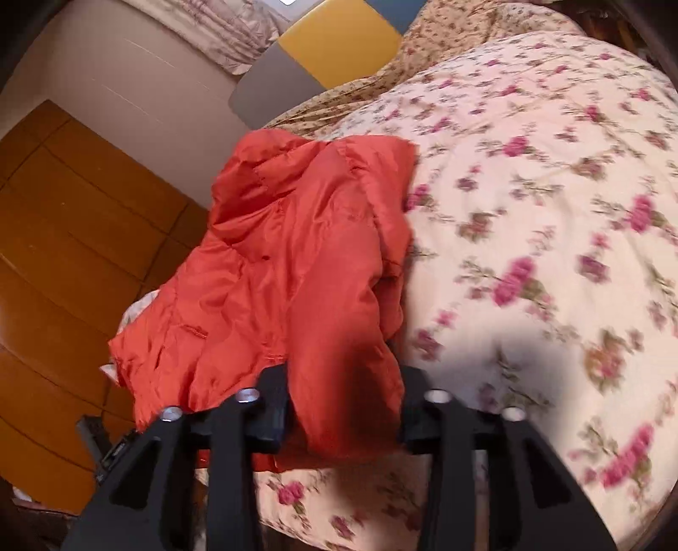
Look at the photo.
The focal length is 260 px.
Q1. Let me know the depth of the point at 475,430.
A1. 0.061 m.

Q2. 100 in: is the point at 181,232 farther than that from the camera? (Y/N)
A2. N

